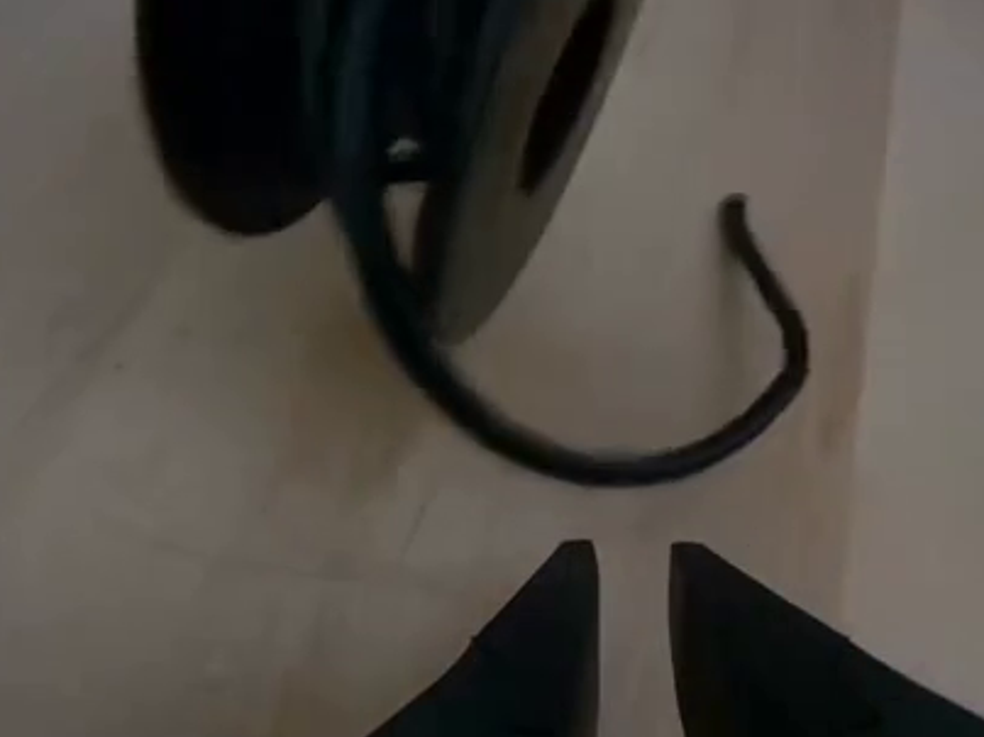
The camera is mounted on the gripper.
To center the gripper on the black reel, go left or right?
I'm going with left.

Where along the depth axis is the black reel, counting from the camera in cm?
Approximately 7 cm.

